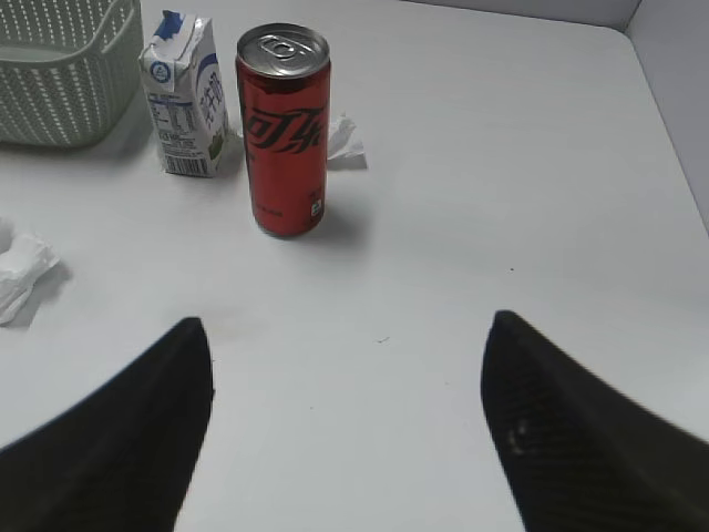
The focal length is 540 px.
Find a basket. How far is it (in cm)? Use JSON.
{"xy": [61, 69], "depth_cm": 36.8}
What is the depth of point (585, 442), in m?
0.078
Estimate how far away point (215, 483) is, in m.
0.298
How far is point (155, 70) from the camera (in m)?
0.363
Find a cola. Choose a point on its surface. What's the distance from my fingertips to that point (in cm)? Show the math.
Where the fingertips would meet: at (351, 359), depth ≈ 12.1 cm
Cola: at (286, 130), depth ≈ 32.8 cm
Ahead = object depth - fingertip depth = 32.8 - 12.1 = 20.7 cm
Right of the fingertips ≈ -4.1 cm
Down from the fingertips ≈ -9.5 cm
Total distance = √(ahead² + right² + down²) = √(20.7² + (-4.1)² + (-9.5)²) = 23.1 cm
